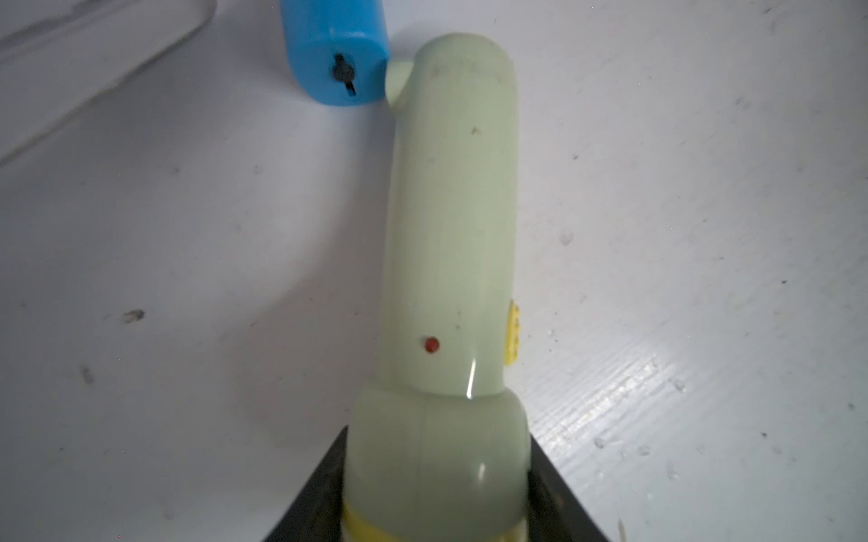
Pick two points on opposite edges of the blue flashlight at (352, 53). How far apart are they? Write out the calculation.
True span ≈ 2.8 cm
Endpoints: (286, 53), (389, 53)
Apparent span = 389 - 286 = 103 px
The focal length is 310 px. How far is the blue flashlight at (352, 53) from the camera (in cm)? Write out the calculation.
Depth = focal length · true span / apparent span = 310 · 2.8 / 103 = 8.4 cm
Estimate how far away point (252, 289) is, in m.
0.108
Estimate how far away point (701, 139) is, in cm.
11.9
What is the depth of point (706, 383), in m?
0.118
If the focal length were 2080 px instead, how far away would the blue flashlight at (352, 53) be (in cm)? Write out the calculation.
Depth = focal length · true span / apparent span = 2080 · 2.8 / 103 = 56.5 cm
